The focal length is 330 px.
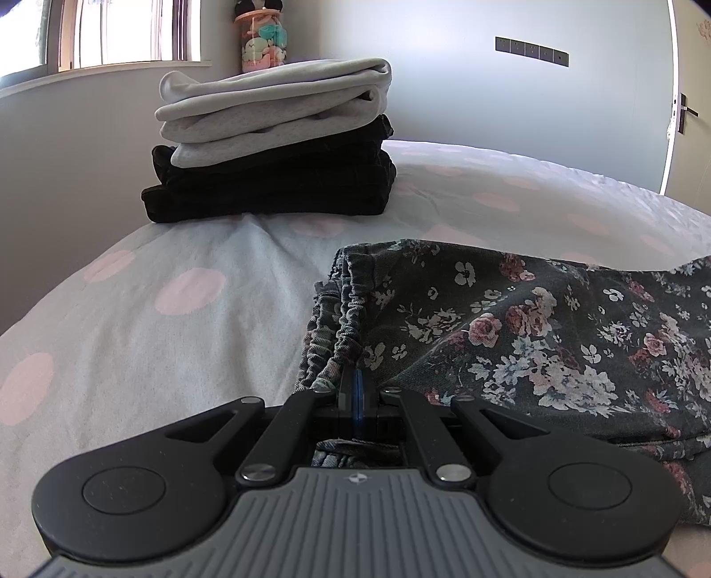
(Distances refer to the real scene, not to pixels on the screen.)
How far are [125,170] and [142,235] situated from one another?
0.994 m

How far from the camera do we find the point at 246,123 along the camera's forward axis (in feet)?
0.999

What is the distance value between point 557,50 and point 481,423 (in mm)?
2099

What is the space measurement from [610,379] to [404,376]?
0.404 feet

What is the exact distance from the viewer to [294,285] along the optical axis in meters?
0.250

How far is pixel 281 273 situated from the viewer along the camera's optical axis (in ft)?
0.875

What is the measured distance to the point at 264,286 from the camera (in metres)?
0.252

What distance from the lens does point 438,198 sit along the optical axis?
44.1cm

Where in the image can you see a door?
(687, 102)

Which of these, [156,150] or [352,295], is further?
[156,150]

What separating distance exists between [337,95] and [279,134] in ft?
0.251

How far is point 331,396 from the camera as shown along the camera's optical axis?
10.3 cm

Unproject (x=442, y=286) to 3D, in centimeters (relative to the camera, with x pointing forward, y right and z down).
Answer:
(19.7, 5.1, -0.5)

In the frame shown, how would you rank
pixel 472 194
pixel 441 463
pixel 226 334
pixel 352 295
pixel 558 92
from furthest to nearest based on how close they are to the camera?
1. pixel 558 92
2. pixel 472 194
3. pixel 226 334
4. pixel 352 295
5. pixel 441 463

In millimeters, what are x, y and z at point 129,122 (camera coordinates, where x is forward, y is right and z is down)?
(944, -918, -694)

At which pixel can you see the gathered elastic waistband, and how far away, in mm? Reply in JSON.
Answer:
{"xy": [342, 320], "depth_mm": 164}

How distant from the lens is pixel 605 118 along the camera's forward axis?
129.1 cm

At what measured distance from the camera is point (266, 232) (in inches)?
13.19

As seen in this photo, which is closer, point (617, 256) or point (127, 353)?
point (127, 353)
